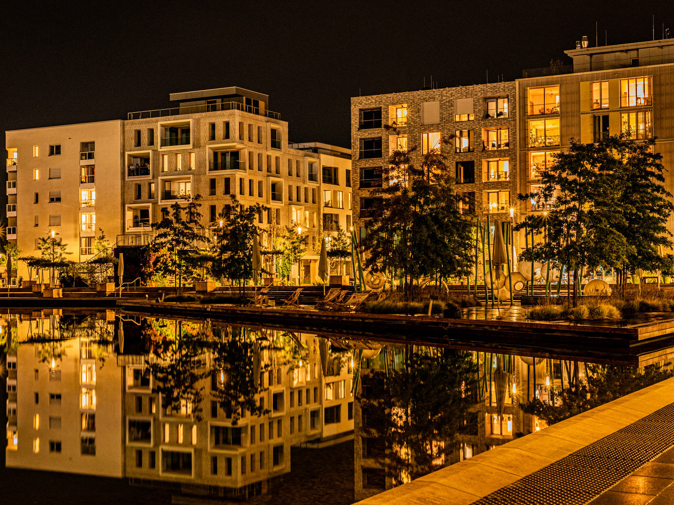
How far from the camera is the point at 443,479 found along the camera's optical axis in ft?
20.2

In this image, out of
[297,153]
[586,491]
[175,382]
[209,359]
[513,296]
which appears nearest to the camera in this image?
[586,491]

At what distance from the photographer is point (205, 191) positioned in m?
62.8

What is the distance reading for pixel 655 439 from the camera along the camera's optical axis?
24.2 ft

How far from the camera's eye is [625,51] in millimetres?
57484

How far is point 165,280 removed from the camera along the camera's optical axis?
4977 centimetres

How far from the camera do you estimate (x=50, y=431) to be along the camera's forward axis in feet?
33.7

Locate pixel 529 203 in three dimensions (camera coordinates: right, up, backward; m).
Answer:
(15.05, 3.83, -57.57)

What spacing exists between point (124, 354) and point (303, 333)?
6.73 metres

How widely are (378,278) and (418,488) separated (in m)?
30.2

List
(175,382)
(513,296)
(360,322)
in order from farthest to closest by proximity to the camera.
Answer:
(513,296)
(360,322)
(175,382)

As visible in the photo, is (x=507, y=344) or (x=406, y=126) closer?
(x=507, y=344)

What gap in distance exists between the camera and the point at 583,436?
7580 millimetres

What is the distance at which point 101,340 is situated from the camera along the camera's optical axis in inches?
894

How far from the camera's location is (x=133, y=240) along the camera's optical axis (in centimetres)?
6418

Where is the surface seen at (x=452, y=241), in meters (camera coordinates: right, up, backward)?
(4.28, 0.41, -27.14)

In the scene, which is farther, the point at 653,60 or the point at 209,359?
the point at 653,60

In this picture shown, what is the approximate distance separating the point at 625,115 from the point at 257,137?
1189 inches

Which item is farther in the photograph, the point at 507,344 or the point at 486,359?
the point at 507,344

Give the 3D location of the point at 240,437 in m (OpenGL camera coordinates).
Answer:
(-1.25, -2.39, -9.49)

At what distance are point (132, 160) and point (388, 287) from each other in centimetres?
3892

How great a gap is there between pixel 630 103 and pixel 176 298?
37339 mm

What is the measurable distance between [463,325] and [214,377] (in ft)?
28.6
